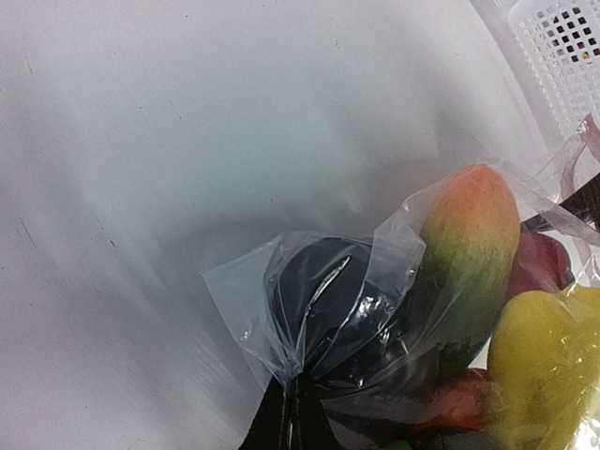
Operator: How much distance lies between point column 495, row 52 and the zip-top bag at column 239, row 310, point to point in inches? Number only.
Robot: 12.3
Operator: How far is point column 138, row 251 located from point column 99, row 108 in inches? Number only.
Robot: 2.9
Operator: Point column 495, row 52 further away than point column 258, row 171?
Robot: Yep.
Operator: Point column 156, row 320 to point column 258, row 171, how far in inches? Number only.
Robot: 3.5
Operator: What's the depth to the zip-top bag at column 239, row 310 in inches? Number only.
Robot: 5.8
